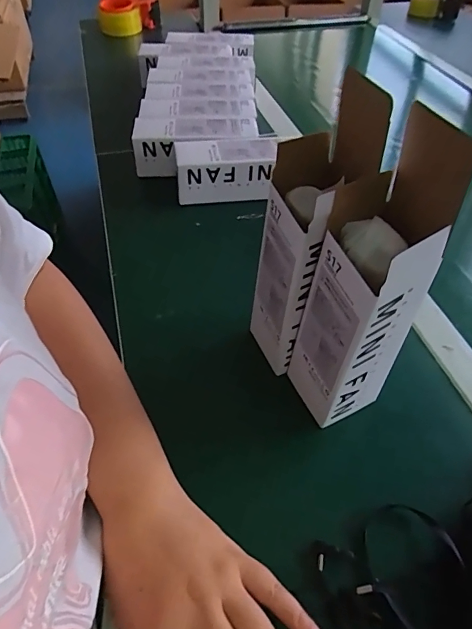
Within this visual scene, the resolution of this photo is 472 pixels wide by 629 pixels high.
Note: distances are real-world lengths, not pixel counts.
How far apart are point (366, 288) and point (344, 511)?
7.01 inches

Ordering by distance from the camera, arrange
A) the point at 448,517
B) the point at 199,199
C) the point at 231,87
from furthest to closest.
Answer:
1. the point at 231,87
2. the point at 199,199
3. the point at 448,517

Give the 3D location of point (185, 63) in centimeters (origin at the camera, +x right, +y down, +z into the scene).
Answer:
(-9.2, -45.4, 78.0)

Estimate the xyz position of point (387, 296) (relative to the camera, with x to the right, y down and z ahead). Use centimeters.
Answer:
(8.6, -1.0, 24.6)

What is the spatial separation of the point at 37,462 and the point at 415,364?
1.108 ft

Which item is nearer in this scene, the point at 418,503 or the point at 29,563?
the point at 29,563

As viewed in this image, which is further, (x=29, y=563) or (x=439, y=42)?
(x=439, y=42)

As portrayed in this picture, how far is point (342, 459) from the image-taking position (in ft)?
1.152

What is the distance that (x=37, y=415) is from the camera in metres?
0.178

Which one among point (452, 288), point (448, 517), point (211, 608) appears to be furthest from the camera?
point (452, 288)

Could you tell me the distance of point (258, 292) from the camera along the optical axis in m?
0.394

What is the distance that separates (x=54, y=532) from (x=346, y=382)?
0.218 m

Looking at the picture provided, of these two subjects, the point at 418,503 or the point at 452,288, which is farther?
the point at 452,288

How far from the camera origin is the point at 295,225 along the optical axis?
0.284 m

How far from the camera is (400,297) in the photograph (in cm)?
26.0

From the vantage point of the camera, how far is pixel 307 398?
37.9 centimetres

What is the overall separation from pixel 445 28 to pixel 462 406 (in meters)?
1.277

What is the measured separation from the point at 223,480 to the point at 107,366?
134 millimetres

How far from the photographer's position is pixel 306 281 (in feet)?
1.039

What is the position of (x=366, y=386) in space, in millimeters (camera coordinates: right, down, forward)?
(104, 57, 345)

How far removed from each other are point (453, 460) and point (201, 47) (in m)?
0.830

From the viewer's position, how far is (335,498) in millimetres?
328

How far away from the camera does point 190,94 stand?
0.689 metres
